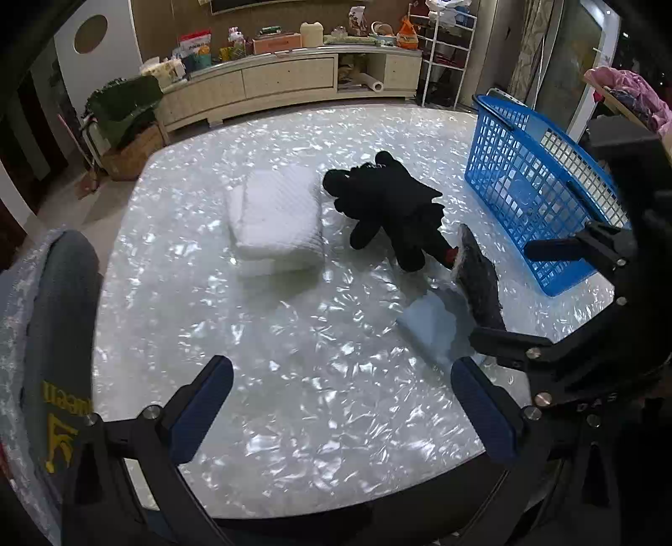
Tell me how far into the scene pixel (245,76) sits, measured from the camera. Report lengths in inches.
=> About 40.8 in
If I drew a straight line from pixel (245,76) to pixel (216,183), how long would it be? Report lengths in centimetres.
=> About 130.0 cm
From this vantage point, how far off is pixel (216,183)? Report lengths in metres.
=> About 0.315 m
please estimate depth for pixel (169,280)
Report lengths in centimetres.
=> About 23.7 cm
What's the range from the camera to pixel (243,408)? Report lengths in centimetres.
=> About 18.0 cm
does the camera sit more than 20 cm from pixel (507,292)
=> Yes
